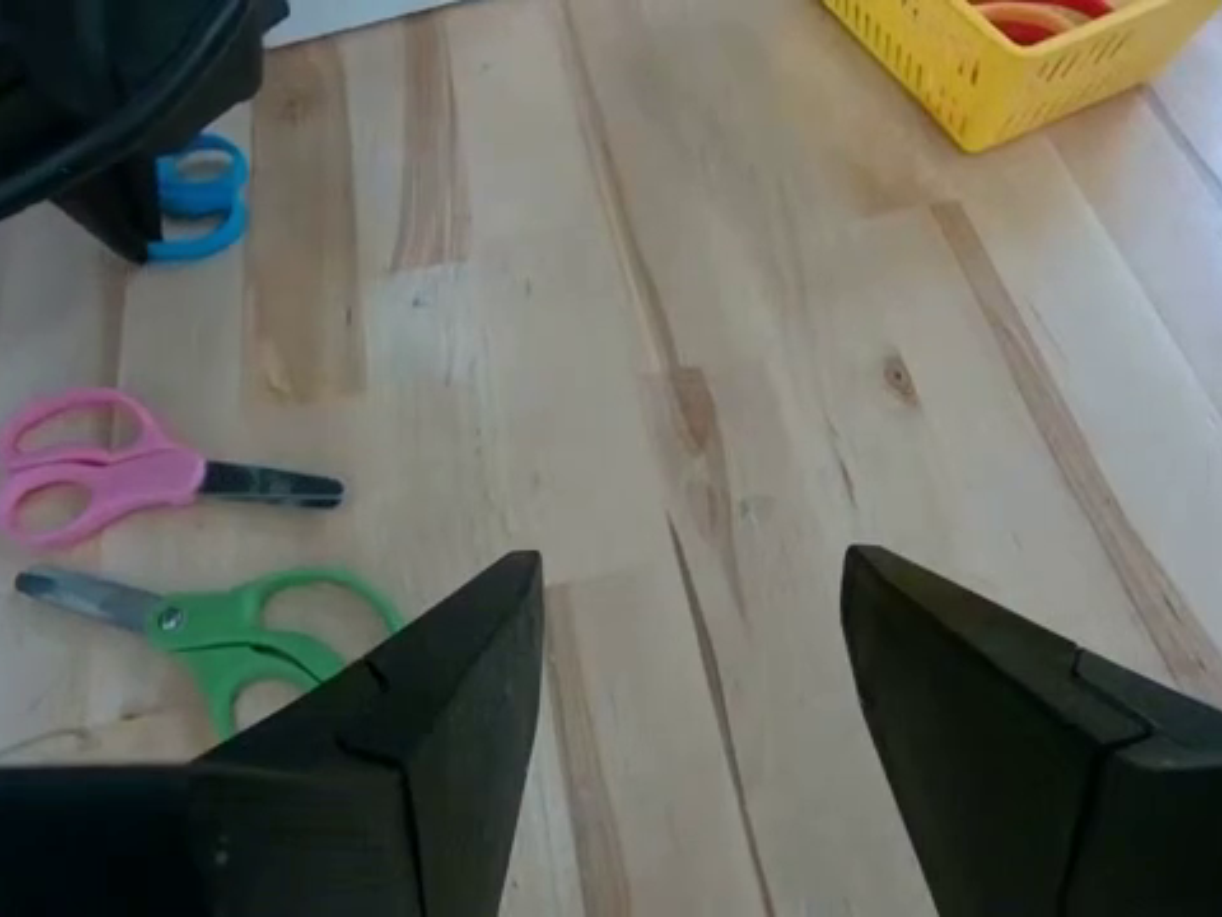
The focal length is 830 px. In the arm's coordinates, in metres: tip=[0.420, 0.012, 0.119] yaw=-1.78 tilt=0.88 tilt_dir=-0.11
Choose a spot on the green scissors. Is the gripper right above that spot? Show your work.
Green scissors: at (197, 625)
Where the gripper would land: (725, 756)
Error right in the picture: about -0.150 m
Error up in the picture: about 0.035 m
Picture right, in the arm's axes = (cos(yaw), sin(yaw)) = (cos(-1.78), sin(-1.78)) = (-0.208, -0.978)
Picture up, in the arm's axes = (-sin(yaw), cos(yaw)) = (0.978, -0.208)
Move = error right * picture right + error up * picture up = -0.150 * (-0.208, -0.978) + 0.035 * (0.978, -0.208) = (0.065, 0.139) m
New position = tip + move = (0.420, 0.012) + (0.065, 0.139) = (0.485, 0.151) m
Length of the move = sqrt(0.065^2 + 0.139^2) = 0.153 m
Lined up (within 0.02 m)? 0.153 >= 0.02, so no
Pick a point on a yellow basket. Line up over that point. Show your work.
Yellow basket: at (996, 87)
Where the gripper would land: (725, 756)
Error right in the picture: about 0.102 m
Error up in the picture: about 0.209 m
Picture right, in the arm's axes = (cos(yaw), sin(yaw)) = (cos(-1.78), sin(-1.78)) = (-0.208, -0.978)
Picture up, in the arm's axes = (-sin(yaw), cos(yaw)) = (0.978, -0.208)
Move = error right * picture right + error up * picture up = 0.102 * (-0.208, -0.978) + 0.209 * (0.978, -0.208) = (0.183, -0.143) m
New position = tip + move = (0.420, 0.012) + (0.183, -0.143) = (0.603, -0.131) m
Length of the move = sqrt(0.183^2 + (-0.143)^2) = 0.232 m
Lined up to begin with (within 0.02 m)? 0.232 >= 0.02, so no
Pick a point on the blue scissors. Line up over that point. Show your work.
Blue scissors: at (192, 199)
Where the gripper would land: (725, 756)
Error right in the picture: about -0.194 m
Error up in the picture: about 0.199 m
Picture right, in the arm's axes = (cos(yaw), sin(yaw)) = (cos(-1.78), sin(-1.78)) = (-0.208, -0.978)
Picture up, in the arm's axes = (-sin(yaw), cos(yaw)) = (0.978, -0.208)
Move = error right * picture right + error up * picture up = -0.194 * (-0.208, -0.978) + 0.199 * (0.978, -0.208) = (0.235, 0.148) m
New position = tip + move = (0.420, 0.012) + (0.235, 0.148) = (0.655, 0.160) m
Length of the move = sqrt(0.235^2 + 0.148^2) = 0.278 m
Lined up to begin with (within 0.02 m)? 0.278 >= 0.02, so no
